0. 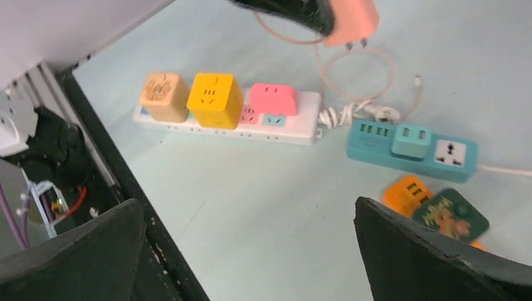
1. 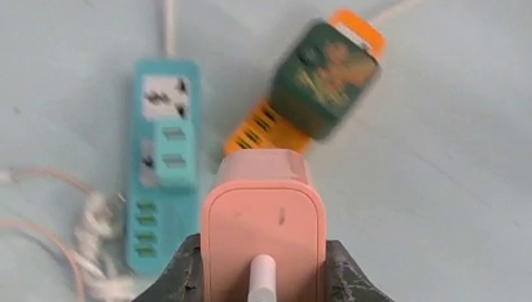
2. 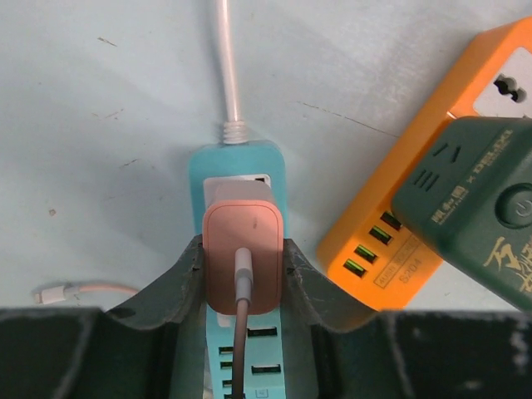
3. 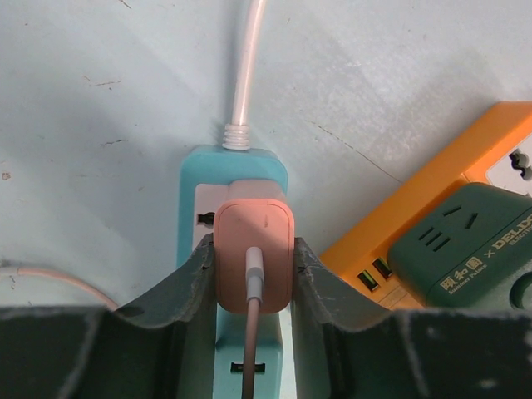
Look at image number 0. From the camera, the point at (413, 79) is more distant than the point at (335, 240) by 0.09 m.
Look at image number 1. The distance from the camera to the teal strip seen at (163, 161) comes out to 0.36 m.
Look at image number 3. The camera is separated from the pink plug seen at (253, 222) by 0.12 m.
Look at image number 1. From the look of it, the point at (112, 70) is 0.45 m from the camera.
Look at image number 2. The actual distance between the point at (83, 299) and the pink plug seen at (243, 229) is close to 0.16 m.
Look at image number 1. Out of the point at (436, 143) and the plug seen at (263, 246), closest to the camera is the plug seen at (263, 246).
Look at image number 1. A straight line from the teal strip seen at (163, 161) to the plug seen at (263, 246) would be 0.25 m long.
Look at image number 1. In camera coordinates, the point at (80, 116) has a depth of 0.44 m.
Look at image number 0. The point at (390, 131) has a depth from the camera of 0.50 m.
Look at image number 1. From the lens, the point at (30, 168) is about 0.42 m away.
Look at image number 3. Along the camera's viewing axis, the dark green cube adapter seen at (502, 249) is 0.12 m out.
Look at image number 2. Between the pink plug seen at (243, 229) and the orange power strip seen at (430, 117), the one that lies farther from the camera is the orange power strip.
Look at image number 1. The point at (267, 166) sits 0.13 m from the camera.
